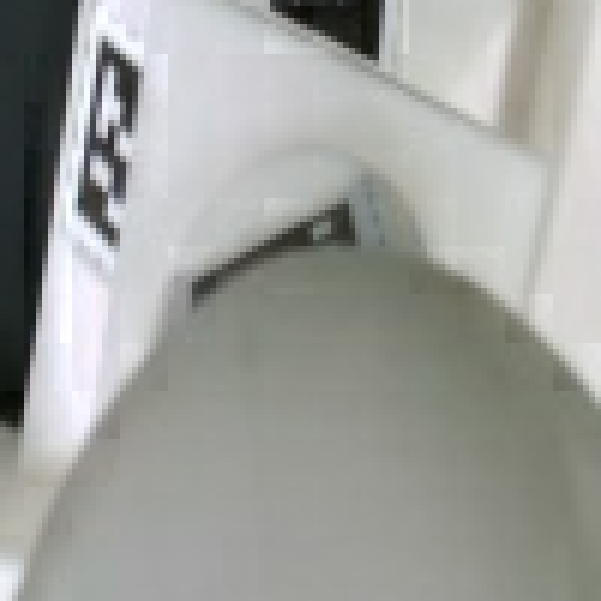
Estimate the real-world distance between the point near (x=363, y=567) and pixel (x=423, y=63). Report lengths in centimetres. Roughly is fine. Digits only.
12
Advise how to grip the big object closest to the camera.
gently, since its smooth curved surface could slip
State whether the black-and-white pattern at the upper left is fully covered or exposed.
exposed
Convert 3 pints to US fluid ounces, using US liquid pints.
48 fluid ounces
How far from the camera would you say pixel (x=27, y=255) is? Report lengths in centimetres. Roughly is fine. Digits only.
19
Judging from the image, how far is pixel (x=555, y=189) from pixel (x=177, y=159)? Report lengths in centimetres. Roughly is fine. Digits only.
7
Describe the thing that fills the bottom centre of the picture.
a smooth, rounded grey object
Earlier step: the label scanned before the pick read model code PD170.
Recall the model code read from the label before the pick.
PD170
